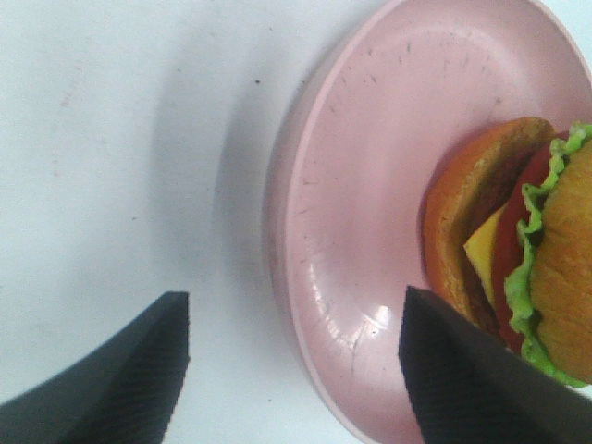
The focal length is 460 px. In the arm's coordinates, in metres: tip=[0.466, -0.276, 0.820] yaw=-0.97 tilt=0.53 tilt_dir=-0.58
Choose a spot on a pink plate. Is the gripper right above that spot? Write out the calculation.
Pink plate: pixel (370, 157)
Going straight down, the gripper lands at: (210, 258)
Error right in the image ≈ 0.074 m
Error up in the image ≈ 0.037 m
Image right, in the arm's axes = (cos(yaw), sin(yaw)) = (cos(-0.97), sin(-0.97)) = (0.565, -0.825)
Image up, in the arm's axes = (-sin(yaw), cos(yaw)) = (0.825, 0.565)
Move = error right · image right + error up · image up = 0.074 · (0.565, -0.825) + 0.037 · (0.825, 0.565) = (0.072, -0.040) m
Target = tip + move = (0.466, -0.276) + (0.072, -0.040) = (0.538, -0.316) m
Distance to move = √(0.072² + (-0.040)²) = 0.082 m
Lined up (within 0.02 m)? 0.082 ≥ 0.02, so no
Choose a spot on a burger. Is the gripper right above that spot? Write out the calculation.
Burger: pixel (527, 250)
Going straight down, the gripper lands at: (210, 258)
Error right in the image ≈ 0.100 m
Error up in the image ≈ 0.006 m
Image right, in the arm's axes = (cos(yaw), sin(yaw)) = (cos(-0.97), sin(-0.97)) = (0.565, -0.825)
Image up, in the arm's axes = (-sin(yaw), cos(yaw)) = (0.825, 0.565)
Move = error right · image right + error up · image up = 0.100 · (0.565, -0.825) + 0.006 · (0.825, 0.565) = (0.061, -0.079) m
Target = tip + move = (0.466, -0.276) + (0.061, -0.079) = (0.527, -0.355) m
Distance to move = √(0.061² + (-0.079)²) = 0.100 m
Lined up (within 0.02 m)? 0.100 ≥ 0.02, so no
